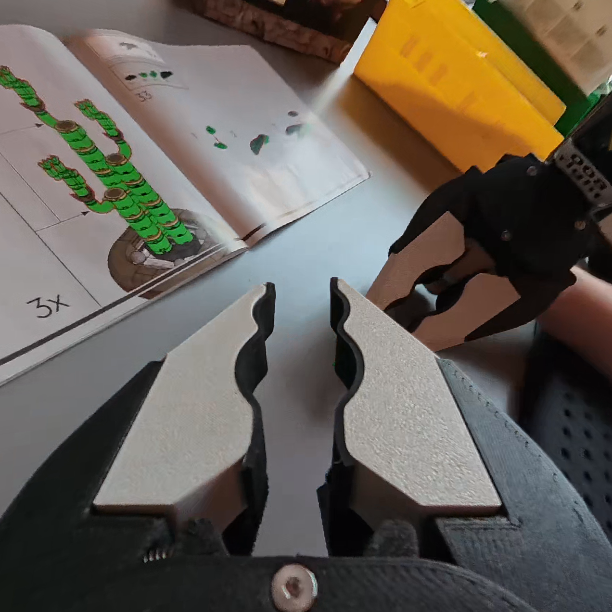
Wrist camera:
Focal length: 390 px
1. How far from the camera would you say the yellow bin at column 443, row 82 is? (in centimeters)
It's roughly 46.3 cm from the lens.
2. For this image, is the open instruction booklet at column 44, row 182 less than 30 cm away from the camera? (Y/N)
Y
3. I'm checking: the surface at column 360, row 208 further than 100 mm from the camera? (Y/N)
Y
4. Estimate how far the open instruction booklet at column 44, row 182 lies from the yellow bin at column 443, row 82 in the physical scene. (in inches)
roughly 17.4 in
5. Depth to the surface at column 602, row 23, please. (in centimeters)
The surface at column 602, row 23 sits about 62.9 cm away.
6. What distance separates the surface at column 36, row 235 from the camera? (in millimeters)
179 mm from the camera.
